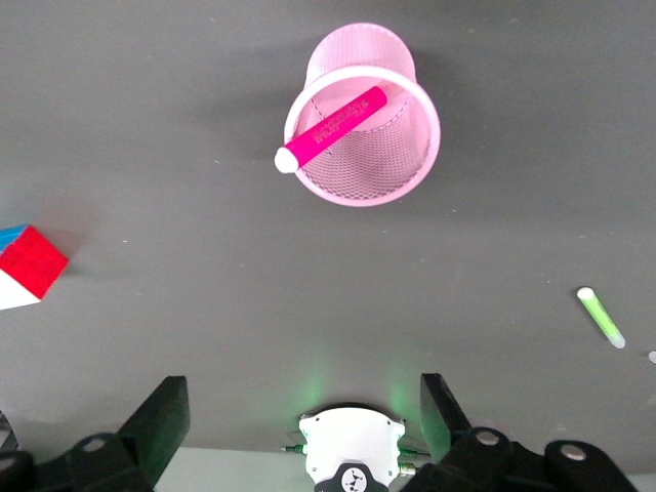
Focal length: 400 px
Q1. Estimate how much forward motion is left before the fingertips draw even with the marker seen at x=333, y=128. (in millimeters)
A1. Estimated 85 millimeters.

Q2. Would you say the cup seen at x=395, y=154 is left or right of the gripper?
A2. Right for the cup seen at x=395, y=154.

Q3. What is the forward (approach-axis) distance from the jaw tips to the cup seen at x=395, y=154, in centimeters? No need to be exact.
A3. The cup seen at x=395, y=154 is 13 centimeters ahead.

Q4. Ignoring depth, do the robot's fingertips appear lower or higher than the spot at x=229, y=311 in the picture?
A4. In the picture, the robot's fingertips appear lower than the spot at x=229, y=311.

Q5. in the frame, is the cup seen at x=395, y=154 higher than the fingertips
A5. Yes.

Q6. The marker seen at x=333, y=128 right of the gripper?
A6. Yes.

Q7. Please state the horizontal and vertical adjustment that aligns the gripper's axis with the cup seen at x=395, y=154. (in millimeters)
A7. Move 55 millimeters right and 119 millimeters up.

